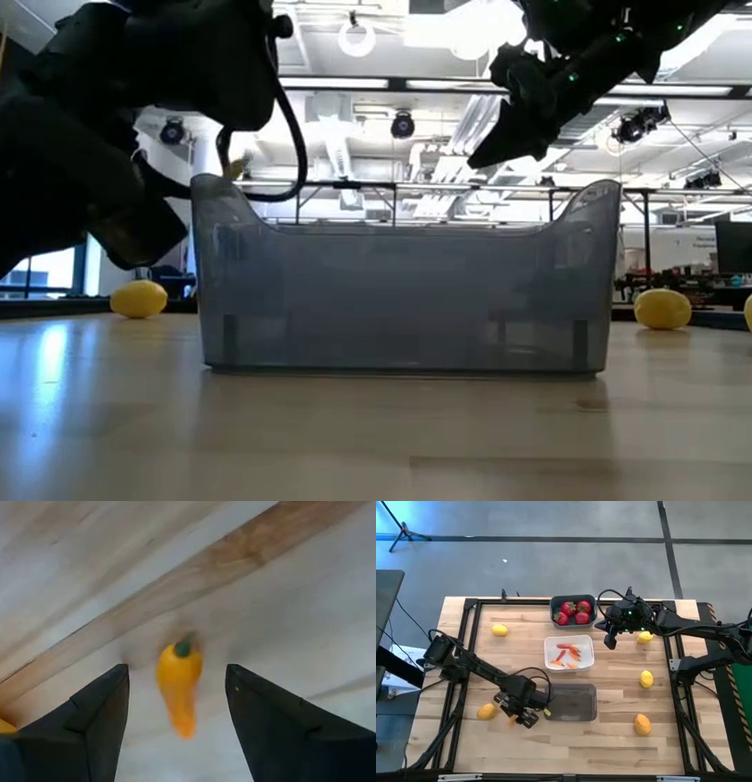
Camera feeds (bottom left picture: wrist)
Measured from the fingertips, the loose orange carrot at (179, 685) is 4 millimeters away.
